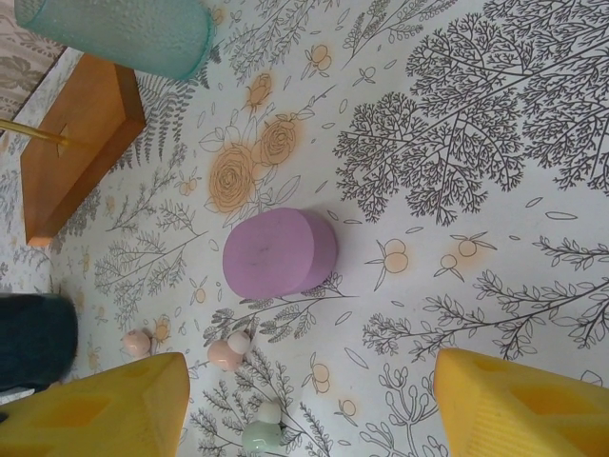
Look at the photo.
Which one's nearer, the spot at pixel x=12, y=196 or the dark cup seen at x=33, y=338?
dark cup seen at x=33, y=338
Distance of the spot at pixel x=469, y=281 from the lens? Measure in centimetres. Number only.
14.5
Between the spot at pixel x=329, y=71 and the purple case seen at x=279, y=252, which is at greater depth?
spot at pixel x=329, y=71
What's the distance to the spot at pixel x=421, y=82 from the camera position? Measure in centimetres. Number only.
16.6
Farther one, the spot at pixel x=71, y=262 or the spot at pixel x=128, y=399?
spot at pixel x=71, y=262
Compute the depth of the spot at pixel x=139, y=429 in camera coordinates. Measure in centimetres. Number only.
6.9
